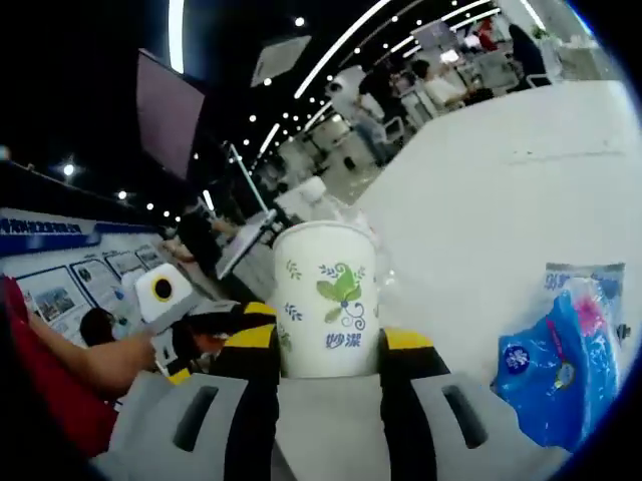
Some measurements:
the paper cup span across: 5.3 cm.
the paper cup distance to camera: 9.4 cm.
